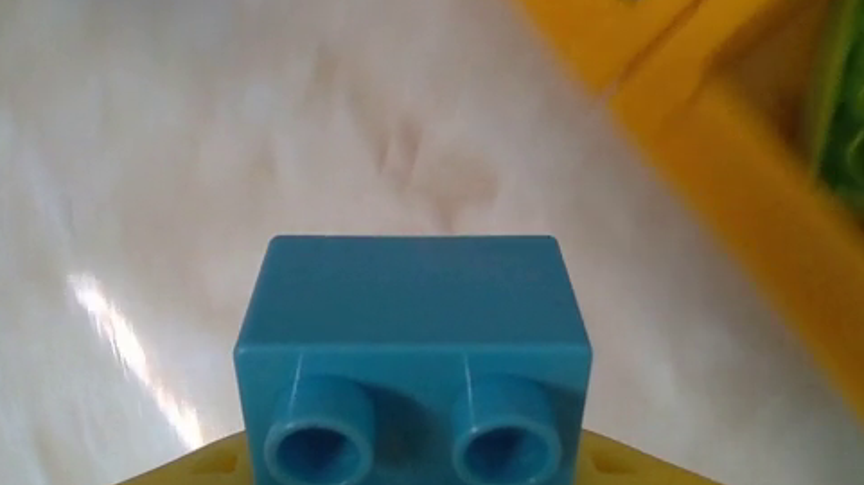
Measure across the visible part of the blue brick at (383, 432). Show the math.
Real size ≈ 3.3 cm
Endpoints: (248, 432), (579, 432)
Apparent size = 579 − 248 = 331 px
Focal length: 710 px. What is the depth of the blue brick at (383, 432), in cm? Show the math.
Depth = focal length × real size ÷ apparent size = 710 × 3.3 ÷ 331 = 7.1 cm
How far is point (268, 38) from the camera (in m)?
0.238
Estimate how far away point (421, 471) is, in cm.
7.1
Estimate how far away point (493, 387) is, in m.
0.066
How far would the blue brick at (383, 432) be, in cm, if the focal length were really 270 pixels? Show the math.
Depth = focal length × real size ÷ apparent size = 270 × 3.3 ÷ 331 = 2.7 cm
